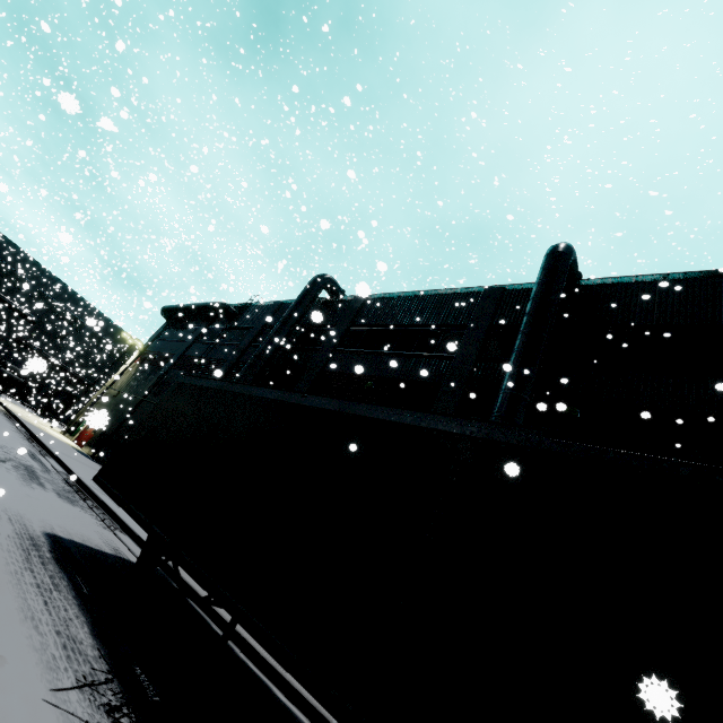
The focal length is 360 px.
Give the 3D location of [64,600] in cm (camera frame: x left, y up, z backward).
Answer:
(419, -338, -511)

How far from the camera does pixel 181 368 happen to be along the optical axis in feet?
90.8

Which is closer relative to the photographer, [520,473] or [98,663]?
[520,473]

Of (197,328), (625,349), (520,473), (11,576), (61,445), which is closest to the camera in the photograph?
(520,473)

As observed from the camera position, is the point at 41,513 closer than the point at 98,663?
No

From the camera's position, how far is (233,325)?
28328mm

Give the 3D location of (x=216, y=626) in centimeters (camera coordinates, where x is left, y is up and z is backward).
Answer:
(289, -527, -719)

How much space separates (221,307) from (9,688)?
2806 centimetres

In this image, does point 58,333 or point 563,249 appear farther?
point 58,333

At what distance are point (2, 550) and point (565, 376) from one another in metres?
14.4

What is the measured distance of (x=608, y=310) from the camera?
13.2 meters

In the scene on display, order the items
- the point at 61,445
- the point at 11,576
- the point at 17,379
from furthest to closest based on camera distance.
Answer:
the point at 17,379 > the point at 61,445 > the point at 11,576

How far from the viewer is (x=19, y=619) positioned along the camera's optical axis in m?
4.12

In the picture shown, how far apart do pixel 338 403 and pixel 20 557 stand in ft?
18.1

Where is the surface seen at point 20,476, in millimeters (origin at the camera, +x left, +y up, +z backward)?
(9893, -3330, -10500)

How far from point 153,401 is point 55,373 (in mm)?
36305

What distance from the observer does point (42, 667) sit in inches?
142

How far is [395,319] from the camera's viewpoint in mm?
18953

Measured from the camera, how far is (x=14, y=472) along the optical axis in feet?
34.3

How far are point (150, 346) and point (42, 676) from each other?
116ft

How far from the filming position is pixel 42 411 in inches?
1734

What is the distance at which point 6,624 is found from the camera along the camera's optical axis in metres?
3.93

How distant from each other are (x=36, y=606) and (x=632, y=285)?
699 inches
